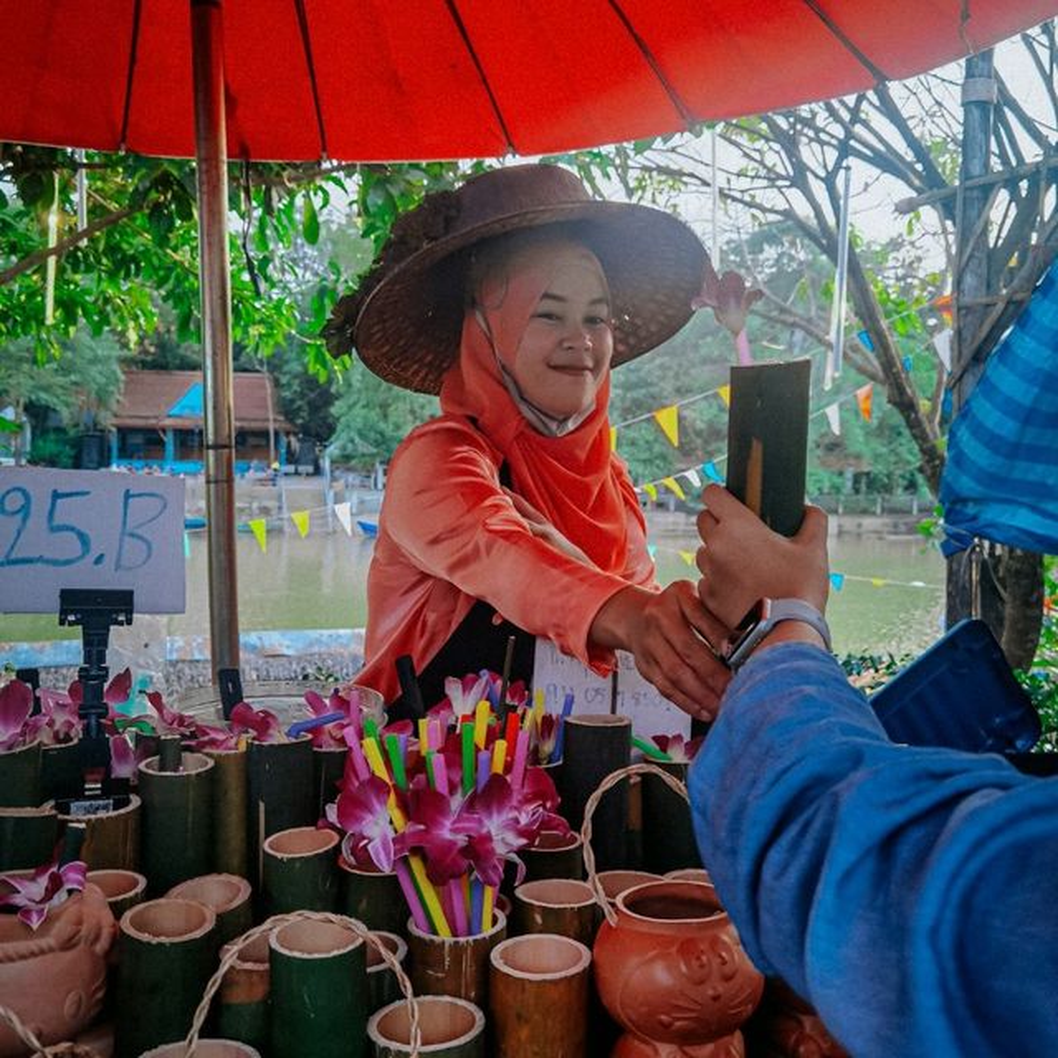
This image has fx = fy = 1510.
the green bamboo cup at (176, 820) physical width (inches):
2.1
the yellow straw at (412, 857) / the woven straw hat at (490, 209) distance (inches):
32.4
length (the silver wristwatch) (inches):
2.4
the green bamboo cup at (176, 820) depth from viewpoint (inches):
45.4
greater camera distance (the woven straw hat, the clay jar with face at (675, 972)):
woven straw hat
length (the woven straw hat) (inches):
17.0
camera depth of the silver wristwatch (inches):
36.3
